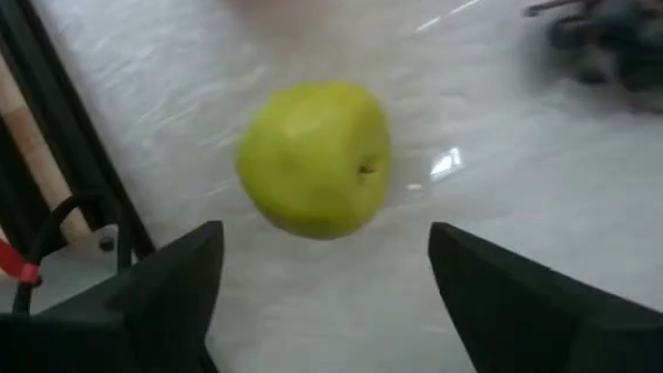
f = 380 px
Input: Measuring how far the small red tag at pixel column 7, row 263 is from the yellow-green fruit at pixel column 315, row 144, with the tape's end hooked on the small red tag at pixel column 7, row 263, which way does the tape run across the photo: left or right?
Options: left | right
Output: right
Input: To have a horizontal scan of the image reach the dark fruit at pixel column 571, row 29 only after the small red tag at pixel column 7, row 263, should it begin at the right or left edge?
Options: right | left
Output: left
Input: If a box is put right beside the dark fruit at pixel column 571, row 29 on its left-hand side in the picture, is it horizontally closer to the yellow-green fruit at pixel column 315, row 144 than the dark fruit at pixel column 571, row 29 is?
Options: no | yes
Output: yes
